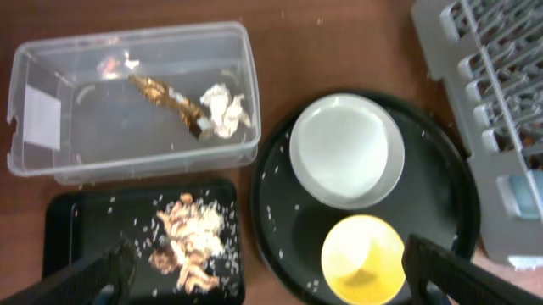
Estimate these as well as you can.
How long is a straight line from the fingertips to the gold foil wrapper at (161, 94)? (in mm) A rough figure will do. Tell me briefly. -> About 409 millimeters straight-line.
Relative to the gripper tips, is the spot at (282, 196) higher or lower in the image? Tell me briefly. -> The spot at (282, 196) is higher in the image.
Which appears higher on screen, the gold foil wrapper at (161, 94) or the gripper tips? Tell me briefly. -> The gold foil wrapper at (161, 94) is higher in the photo.
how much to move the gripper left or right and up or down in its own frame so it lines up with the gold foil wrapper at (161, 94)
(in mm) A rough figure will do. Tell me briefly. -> It's 178 millimeters left and 37 millimeters down.
